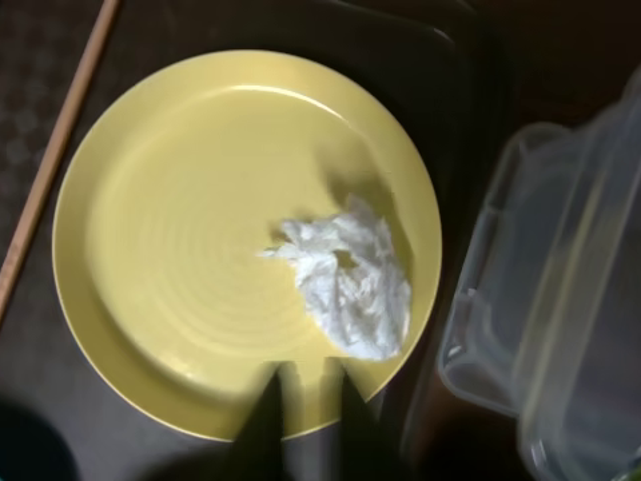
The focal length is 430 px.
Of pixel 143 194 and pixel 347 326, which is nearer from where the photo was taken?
pixel 347 326

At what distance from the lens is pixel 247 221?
0.223 meters

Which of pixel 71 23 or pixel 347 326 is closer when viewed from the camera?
pixel 347 326

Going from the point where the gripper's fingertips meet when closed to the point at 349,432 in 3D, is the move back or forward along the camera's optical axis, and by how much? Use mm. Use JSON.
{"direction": "back", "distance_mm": 28}

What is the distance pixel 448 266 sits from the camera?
0.715 ft

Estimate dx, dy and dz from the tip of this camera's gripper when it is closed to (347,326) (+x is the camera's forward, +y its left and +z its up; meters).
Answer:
(0.107, -0.017, -0.005)

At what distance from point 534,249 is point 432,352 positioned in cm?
7.1

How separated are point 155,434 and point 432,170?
0.200 m

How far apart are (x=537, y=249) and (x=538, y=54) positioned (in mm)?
100

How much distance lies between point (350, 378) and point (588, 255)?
0.412ft

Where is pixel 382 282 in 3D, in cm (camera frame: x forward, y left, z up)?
(19.8, -2.8, -1.9)

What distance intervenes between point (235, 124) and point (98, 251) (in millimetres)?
98

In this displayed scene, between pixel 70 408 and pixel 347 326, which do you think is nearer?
pixel 347 326

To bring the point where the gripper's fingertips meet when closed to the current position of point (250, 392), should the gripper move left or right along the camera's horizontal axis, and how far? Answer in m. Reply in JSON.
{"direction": "left", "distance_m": 0.032}

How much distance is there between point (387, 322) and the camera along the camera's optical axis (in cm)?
20.0

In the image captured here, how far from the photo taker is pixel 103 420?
0.226 meters

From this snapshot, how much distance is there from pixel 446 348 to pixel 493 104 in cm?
12.5

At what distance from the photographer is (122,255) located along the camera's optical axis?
0.223m

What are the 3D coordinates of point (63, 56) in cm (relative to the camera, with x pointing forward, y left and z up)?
(22.7, 14.0, 10.0)

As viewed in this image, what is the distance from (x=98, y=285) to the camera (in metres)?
0.222

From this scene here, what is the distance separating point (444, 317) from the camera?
21.7 cm

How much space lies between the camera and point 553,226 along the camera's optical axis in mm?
216

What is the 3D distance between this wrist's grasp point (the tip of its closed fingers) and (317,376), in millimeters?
131

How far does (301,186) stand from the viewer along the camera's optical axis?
0.728ft

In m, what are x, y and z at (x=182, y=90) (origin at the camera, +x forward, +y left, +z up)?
(0.210, 0.068, 0.074)
